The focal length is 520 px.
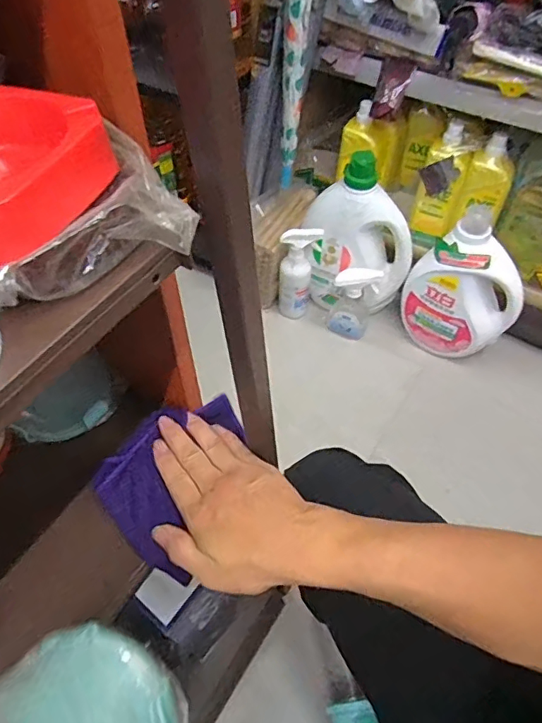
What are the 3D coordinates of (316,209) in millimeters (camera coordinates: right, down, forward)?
(92, -310, 1043)

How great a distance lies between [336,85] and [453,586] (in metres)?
1.112

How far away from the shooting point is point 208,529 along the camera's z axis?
411mm

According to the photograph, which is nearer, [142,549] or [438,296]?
[142,549]

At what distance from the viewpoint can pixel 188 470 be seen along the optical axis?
18.30 inches

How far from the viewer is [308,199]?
1165mm

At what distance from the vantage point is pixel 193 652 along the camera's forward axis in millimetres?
657

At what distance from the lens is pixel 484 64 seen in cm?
85.7

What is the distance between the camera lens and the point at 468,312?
3.452ft

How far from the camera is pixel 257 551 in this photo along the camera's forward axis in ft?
1.284

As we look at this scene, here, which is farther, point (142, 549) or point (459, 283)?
point (459, 283)

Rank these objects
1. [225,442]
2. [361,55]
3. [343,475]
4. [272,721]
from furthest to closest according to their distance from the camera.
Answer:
[361,55]
[272,721]
[343,475]
[225,442]

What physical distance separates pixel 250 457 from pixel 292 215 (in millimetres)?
775

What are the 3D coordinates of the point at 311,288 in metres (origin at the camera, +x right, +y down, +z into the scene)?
(0.096, -0.176, 1.235)

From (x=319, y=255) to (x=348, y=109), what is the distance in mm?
363

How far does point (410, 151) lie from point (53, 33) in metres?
1.107

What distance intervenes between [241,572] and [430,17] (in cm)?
87.0

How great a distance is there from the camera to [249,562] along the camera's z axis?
0.392 meters

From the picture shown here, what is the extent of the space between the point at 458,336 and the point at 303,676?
0.705m

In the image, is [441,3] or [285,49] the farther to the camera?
[285,49]

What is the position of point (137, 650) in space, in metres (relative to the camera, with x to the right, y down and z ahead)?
(-0.081, 0.175, 0.322)

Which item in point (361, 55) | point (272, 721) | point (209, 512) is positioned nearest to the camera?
point (209, 512)

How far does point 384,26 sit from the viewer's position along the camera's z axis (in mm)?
912
